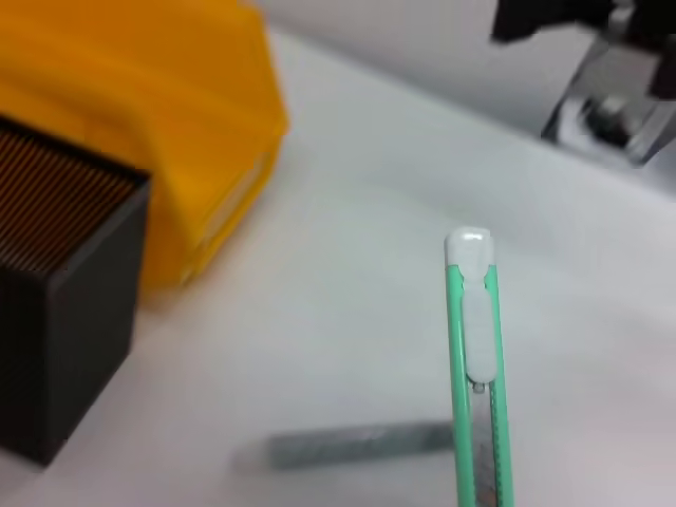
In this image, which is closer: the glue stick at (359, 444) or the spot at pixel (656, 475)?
Should be the glue stick at (359, 444).
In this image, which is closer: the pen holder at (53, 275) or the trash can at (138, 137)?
Should be the pen holder.
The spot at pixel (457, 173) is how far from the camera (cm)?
54.0cm from the camera.
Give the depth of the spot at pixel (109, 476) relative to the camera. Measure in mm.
275mm from the camera.
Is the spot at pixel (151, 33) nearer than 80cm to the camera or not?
yes
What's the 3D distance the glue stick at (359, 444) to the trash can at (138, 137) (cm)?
I get 17.2cm.
